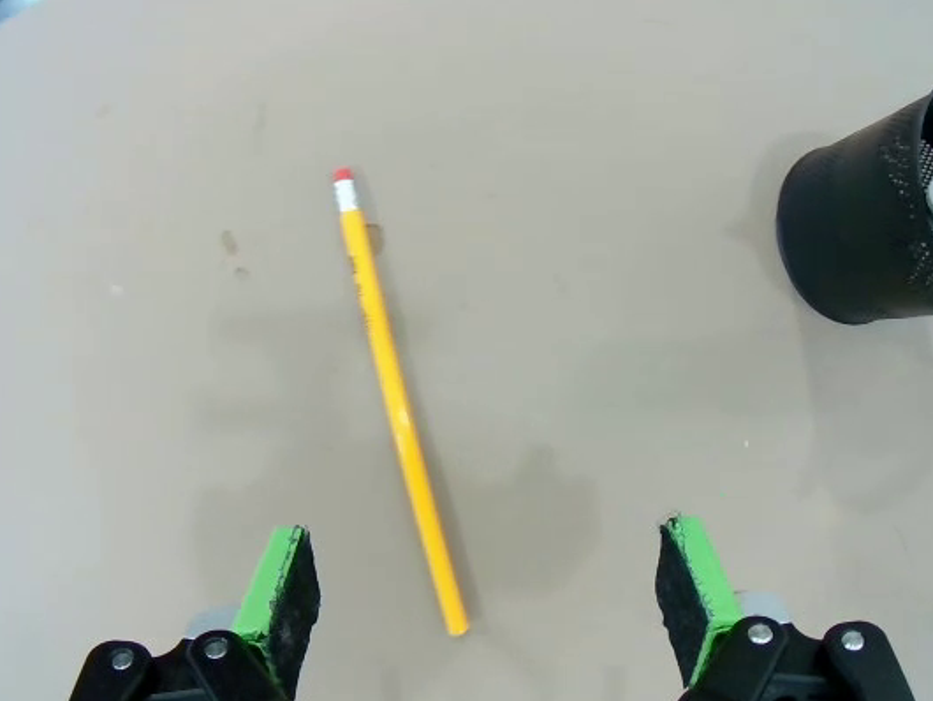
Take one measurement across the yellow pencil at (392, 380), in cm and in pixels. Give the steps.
Physical span ≈ 18.6 cm
Edge pixels: (338, 170), (457, 634)
Span in the image = sqrt((457 - 338)^2 + (634 - 170)^2) = 479 px
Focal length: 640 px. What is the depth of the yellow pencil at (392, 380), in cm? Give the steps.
Distance = focal length * physical span / span in the image = 640 * 18.6 / 479 = 24.9 cm
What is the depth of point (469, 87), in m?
0.241
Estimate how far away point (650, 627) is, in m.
0.245
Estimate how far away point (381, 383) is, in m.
0.240
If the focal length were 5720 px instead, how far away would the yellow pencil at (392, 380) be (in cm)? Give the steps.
Distance = focal length * physical span / span in the image = 5720 * 18.6 / 479 = 222.1 cm
